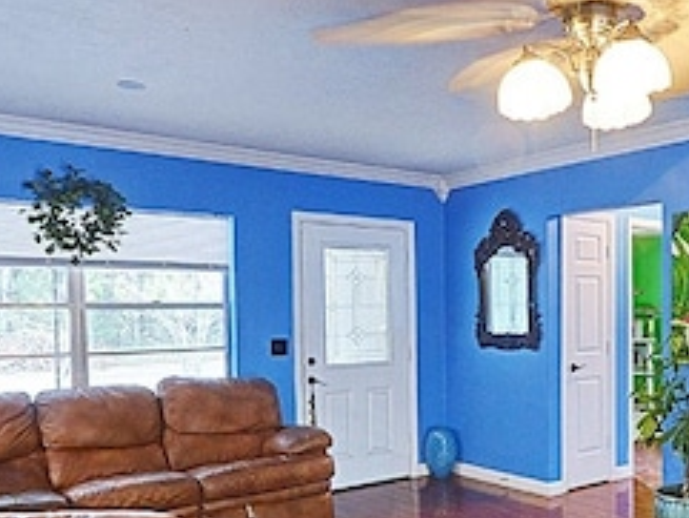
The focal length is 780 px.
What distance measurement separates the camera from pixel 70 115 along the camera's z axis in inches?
193

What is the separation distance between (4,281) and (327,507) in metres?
2.22

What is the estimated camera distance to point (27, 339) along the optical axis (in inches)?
201

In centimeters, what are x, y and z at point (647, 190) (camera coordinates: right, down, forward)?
(186, -43, 454)

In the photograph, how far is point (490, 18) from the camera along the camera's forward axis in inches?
109

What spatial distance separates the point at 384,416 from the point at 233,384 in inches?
55.7

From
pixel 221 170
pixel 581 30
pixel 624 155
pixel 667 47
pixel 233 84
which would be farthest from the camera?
pixel 221 170

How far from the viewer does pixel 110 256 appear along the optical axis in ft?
17.4

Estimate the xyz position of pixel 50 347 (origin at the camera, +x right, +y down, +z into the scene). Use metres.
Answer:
(-1.61, 0.55, 5.16)

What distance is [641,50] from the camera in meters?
1.96

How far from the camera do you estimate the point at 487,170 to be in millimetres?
5736

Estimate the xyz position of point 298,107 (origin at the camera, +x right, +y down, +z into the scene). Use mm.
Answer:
(-175, -764, 4306)

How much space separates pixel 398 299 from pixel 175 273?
1.59 m

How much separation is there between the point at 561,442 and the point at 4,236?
141 inches

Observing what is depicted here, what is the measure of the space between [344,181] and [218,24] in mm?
2833

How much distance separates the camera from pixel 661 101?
3947mm

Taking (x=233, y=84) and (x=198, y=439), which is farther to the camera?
(x=198, y=439)

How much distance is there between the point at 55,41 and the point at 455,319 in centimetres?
349

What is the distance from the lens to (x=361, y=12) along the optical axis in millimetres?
2886

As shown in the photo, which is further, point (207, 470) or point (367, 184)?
point (367, 184)

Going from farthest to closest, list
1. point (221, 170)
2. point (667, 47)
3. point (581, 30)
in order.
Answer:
point (221, 170) > point (667, 47) > point (581, 30)

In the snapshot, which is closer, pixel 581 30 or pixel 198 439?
pixel 581 30

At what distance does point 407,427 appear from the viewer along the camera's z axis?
6076 millimetres
